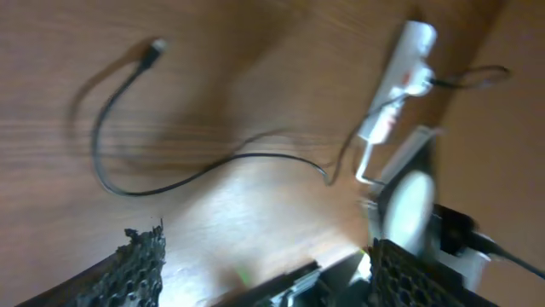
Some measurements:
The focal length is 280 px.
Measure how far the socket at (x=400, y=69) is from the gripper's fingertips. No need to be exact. 440 mm
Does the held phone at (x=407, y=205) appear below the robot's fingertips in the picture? no
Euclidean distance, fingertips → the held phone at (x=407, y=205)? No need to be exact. 120 mm
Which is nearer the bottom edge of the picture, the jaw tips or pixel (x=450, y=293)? pixel (x=450, y=293)
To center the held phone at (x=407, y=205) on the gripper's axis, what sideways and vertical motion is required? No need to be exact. 88 mm to the right, then 36 mm down
